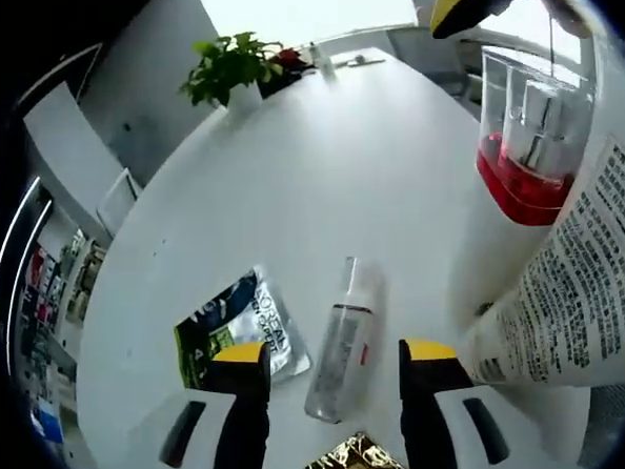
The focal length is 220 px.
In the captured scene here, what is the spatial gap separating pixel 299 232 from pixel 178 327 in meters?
0.20

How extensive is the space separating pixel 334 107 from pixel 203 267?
422mm

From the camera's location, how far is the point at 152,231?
0.44 meters

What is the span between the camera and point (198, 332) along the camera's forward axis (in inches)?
8.27

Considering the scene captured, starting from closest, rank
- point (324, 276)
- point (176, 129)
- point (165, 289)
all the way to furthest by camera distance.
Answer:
point (324, 276) → point (165, 289) → point (176, 129)

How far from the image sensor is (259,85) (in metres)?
0.74

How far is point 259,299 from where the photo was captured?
0.21 metres

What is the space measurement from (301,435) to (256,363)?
108 mm

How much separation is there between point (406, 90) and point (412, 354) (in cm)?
53.3

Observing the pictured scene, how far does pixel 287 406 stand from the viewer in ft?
0.45

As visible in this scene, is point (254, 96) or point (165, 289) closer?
point (165, 289)

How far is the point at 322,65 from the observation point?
28.42 inches

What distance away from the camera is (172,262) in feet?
1.04

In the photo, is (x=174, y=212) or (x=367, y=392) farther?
(x=174, y=212)

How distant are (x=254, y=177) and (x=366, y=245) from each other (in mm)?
246

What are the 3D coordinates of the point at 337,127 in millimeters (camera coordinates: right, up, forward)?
(43, 195, 372)

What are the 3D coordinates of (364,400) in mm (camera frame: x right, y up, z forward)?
(36, -118, 124)

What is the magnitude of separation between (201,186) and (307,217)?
1.054 feet

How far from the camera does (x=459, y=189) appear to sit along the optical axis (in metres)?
0.20

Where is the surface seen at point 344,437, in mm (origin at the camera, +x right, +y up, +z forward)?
(21, -147, 109)

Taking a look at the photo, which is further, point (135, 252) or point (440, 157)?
point (135, 252)

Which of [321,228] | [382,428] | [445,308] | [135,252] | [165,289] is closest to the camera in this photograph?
[382,428]

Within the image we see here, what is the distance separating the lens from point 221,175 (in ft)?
1.42
